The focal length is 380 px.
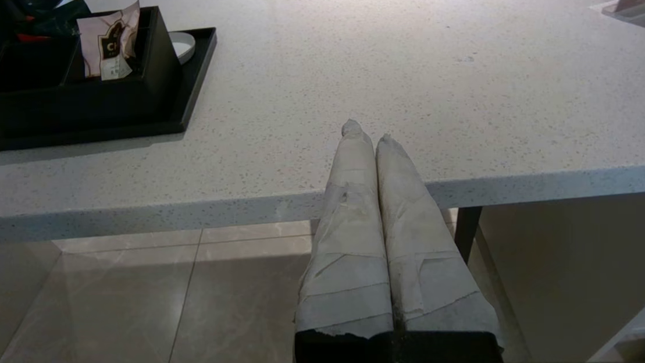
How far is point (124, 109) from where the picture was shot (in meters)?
0.395

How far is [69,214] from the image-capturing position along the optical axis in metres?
0.348

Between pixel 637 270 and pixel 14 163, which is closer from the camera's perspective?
pixel 14 163

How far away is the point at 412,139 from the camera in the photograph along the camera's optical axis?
1.202 ft

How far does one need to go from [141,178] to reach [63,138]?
0.120 meters

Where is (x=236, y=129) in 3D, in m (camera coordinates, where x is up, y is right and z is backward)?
(0.054, -0.089, -0.395)

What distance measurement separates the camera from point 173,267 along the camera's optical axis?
1.408 m

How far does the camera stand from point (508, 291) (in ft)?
3.761

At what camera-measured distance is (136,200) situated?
344mm

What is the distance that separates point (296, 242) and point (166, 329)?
51.6 centimetres

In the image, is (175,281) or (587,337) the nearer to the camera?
(587,337)

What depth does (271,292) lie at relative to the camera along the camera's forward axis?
4.256ft

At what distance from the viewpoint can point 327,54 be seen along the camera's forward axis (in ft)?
1.605

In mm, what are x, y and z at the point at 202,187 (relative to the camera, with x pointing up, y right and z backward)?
(-5, -108, -346)

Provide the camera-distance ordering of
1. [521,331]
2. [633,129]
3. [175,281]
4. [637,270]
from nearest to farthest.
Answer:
1. [633,129]
2. [637,270]
3. [521,331]
4. [175,281]

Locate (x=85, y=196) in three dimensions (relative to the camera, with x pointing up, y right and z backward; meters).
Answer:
(-0.014, -0.215, -0.351)

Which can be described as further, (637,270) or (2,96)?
(637,270)

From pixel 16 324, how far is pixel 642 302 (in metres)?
1.708

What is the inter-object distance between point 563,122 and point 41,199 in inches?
20.01

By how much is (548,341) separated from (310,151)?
3.076 ft

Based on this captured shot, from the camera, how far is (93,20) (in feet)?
1.349

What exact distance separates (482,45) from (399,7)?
15.5 centimetres

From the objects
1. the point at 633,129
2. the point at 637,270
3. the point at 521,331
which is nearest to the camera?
the point at 633,129
